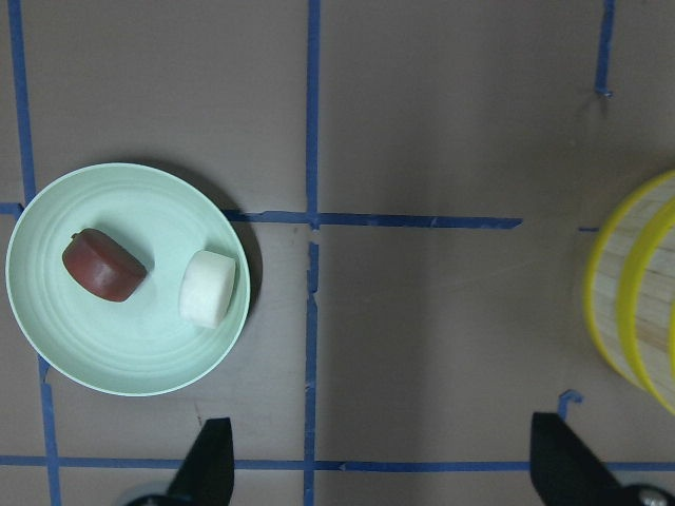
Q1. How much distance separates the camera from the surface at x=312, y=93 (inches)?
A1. 16.1 in

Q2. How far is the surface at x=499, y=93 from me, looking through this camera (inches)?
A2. 16.3 in

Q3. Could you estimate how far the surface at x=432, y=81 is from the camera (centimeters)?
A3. 41.1 cm

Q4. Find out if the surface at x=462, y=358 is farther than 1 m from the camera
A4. No

